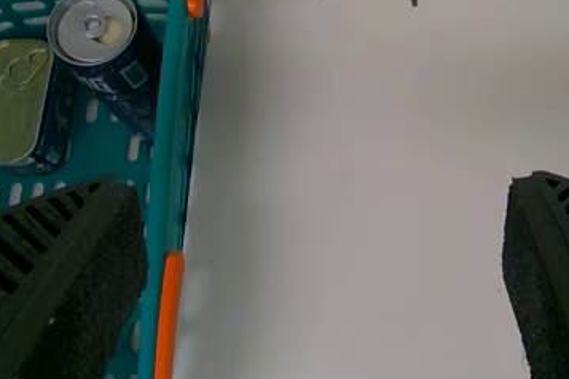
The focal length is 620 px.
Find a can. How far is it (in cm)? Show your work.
Position in the image: (99, 32)
Edge pixels: (89, 86), (148, 27)
Apparent size = sqrt((148 - 89)^2 + (86 - 27)^2) = 83 px
Actual size ≈ 5.2 cm
Distance from the camera = focal length * actual size / apparent size = 620 * 5.2 / 83 = 38.8 cm
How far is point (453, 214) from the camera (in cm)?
34.8
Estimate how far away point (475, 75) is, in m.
0.376
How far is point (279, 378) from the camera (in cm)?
32.0
